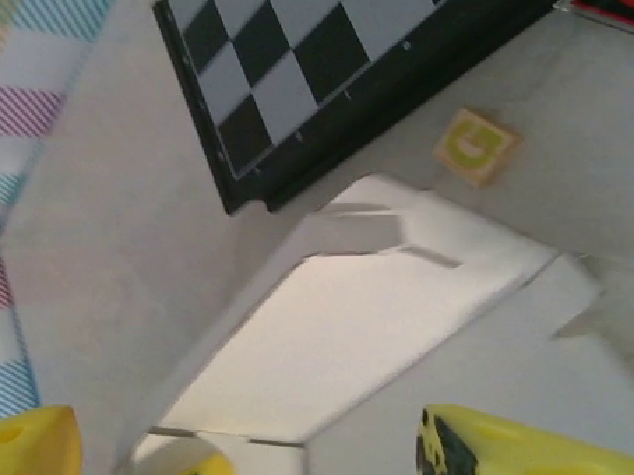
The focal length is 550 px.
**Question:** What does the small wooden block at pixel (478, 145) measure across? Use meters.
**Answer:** Around 0.032 meters.

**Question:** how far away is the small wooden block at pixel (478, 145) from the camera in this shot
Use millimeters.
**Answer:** Around 264 millimeters.

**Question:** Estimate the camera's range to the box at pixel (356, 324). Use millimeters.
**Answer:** Around 264 millimeters.

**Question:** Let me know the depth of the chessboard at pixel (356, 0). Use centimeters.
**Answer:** Around 28.0 centimeters.

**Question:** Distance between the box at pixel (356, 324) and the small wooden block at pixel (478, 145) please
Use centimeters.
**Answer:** Around 10.5 centimeters.

